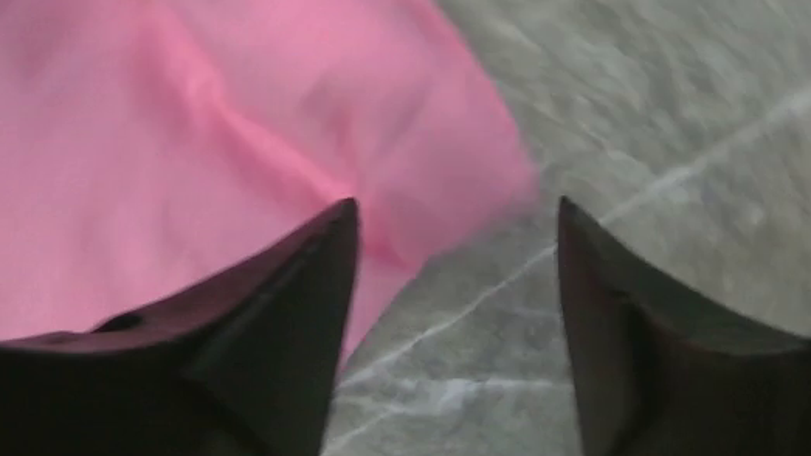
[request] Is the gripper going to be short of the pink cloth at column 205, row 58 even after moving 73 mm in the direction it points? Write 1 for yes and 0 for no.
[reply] 0
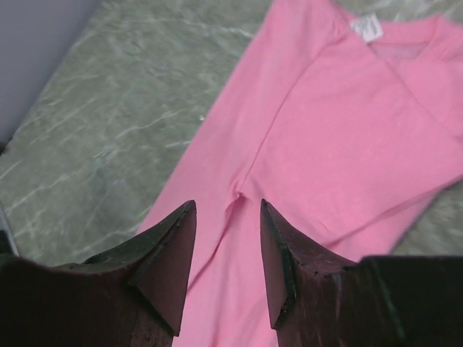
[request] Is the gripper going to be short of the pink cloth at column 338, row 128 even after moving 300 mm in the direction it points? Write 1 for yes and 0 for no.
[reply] 0
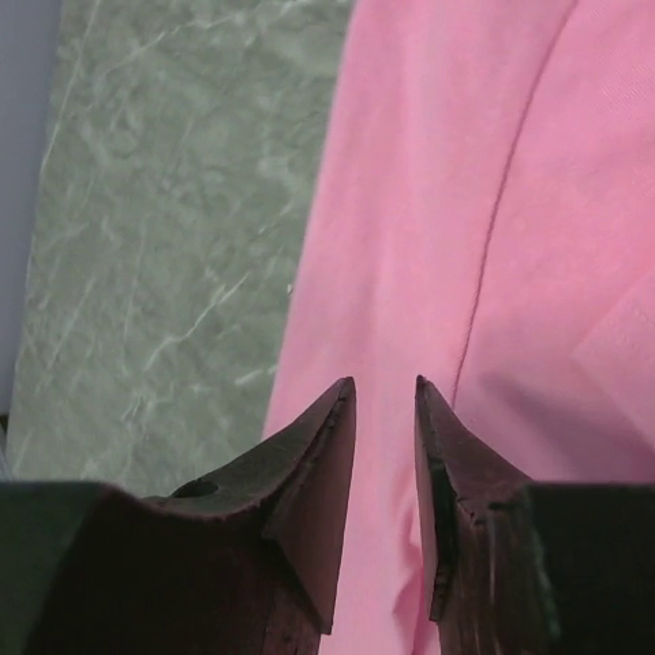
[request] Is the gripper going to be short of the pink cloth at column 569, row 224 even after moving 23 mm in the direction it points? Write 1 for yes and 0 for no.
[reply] 1
